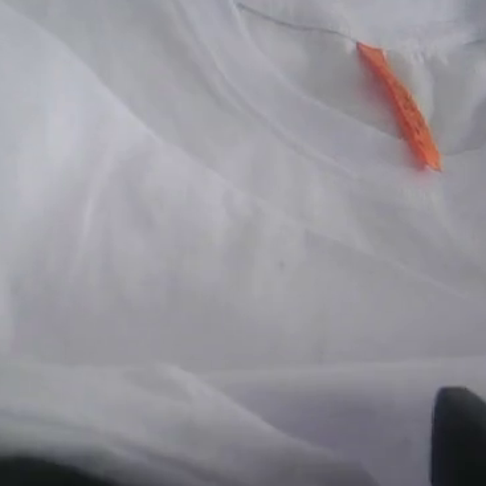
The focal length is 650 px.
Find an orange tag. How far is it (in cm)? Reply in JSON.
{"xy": [408, 115], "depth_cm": 22.3}
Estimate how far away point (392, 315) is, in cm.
19.2
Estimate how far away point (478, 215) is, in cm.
22.6
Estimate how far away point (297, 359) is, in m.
0.17
